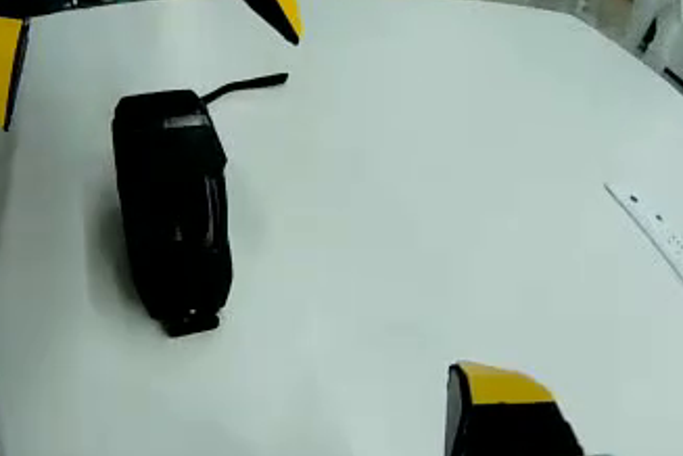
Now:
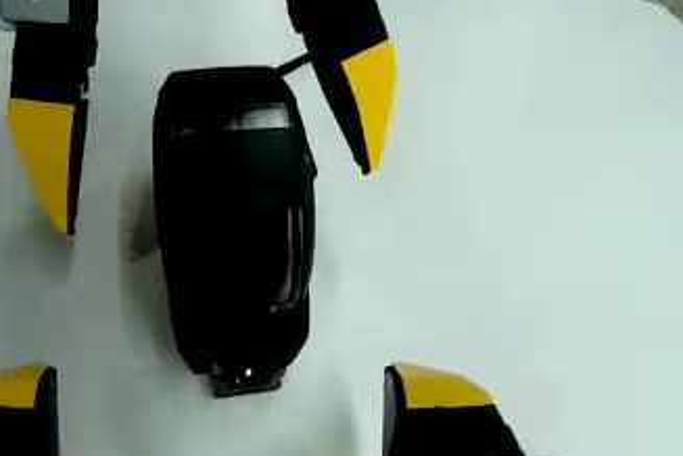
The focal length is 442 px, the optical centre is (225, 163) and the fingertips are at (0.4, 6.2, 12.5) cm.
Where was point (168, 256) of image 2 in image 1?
[127, 230]
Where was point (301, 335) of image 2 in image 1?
[227, 277]
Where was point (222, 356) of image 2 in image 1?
[174, 298]
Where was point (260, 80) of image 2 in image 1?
[183, 96]
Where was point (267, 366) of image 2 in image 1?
[207, 303]
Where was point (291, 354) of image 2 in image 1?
[223, 295]
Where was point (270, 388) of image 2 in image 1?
[212, 325]
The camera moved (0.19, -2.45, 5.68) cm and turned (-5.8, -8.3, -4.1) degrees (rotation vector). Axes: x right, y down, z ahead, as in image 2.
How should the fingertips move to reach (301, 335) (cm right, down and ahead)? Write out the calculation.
In image 1: (227, 277)
Lens distortion: too large to triangulate
Depth ≈ 13.3 cm
Right of the camera ≈ 2.5 cm
Down from the camera ≈ 5.5 cm
Offset = (right, down, depth) − fingertips = (2.5, 5.5, 13.3) − (0.4, 6.2, 12.5) = (2.1, -0.7, 0.8) cm
Is that point where the fingertips would close? maybe
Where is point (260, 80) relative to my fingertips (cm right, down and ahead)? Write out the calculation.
In image 1: (183, 96)
Lens distortion: small
Without the rotation = (183, 96) rotated by (5.8, 8.3, 4.1) degrees = (254, 49)
Disparity in y = 49 − 80 = -31 px
Pixels from centre = 49 − 163 = -114 px
Depth = (focal length × move down − pixels from centre × move ahead) ÷ disparity = (442 × (-2.45) − (-114) × 5.68) ÷ (-31) = (-1082.9 − (-647.52)) ÷ (-31) = -435.38 ÷ (-31) = 14.0 cm
Right of the camera = (x − centre x) × depth ÷ focal length = (260 − 225) × 14.0 ÷ 442 = 1.1 cm
Down from the camera = (y − centre y) × depth ÷ focal length = (80 − 163) × 14.0 ÷ 442 = -2.6 cm
Offset = (right, down, depth) − fingertips = (1.1, -2.6, 14.0) − (0.4, 6.2, 12.5) = (0.7, -8.8, 1.5) cm
Is that point where the fingertips would close? no
